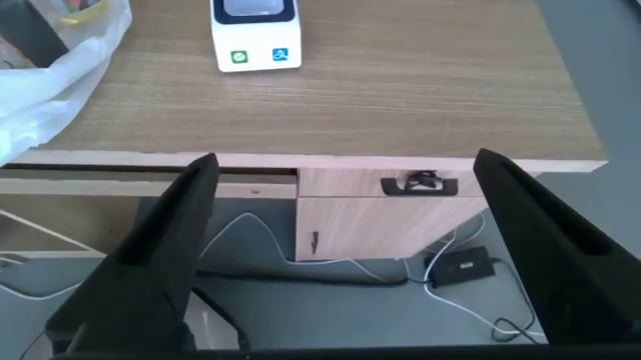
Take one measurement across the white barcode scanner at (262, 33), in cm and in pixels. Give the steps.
Actual span: about 9.1 cm
Endpoints: (213, 36), (301, 31)
Span in the image = sqrt((301 - 213)^2 + (36 - 31)^2) = 88 px
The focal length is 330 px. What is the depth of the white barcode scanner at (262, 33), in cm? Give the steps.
Depth = focal length * actual span / span in the image = 330 * 9.1 / 88 = 34.1 cm
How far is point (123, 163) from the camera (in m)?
0.342
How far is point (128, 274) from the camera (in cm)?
7.0
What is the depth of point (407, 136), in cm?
35.8
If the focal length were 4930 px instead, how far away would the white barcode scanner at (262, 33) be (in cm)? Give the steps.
Depth = focal length * actual span / span in the image = 4930 * 9.1 / 88 = 509.8 cm
